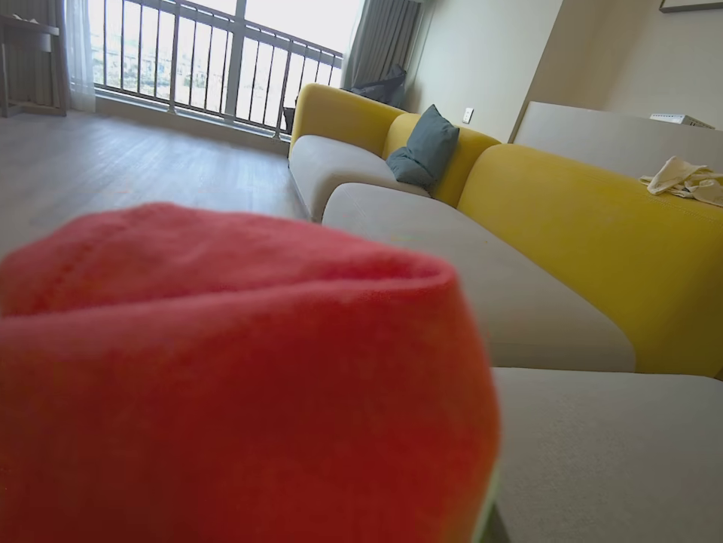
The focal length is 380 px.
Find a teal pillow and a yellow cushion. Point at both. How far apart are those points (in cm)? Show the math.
Teal pillow: at (432, 142), depth ≈ 170.9 cm
Yellow cushion: at (677, 266), depth ≈ 81.1 cm
Offset across the image ≈ 72.3 cm
Depth offset = 170.9 - 81.1 = 89.8 cm
Distance = √(offset across the image² + depth offset²) = √(72.3² + 89.8²) = 115.3 cm
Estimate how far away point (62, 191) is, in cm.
146.3
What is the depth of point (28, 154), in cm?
169.1
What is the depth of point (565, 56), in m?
1.778
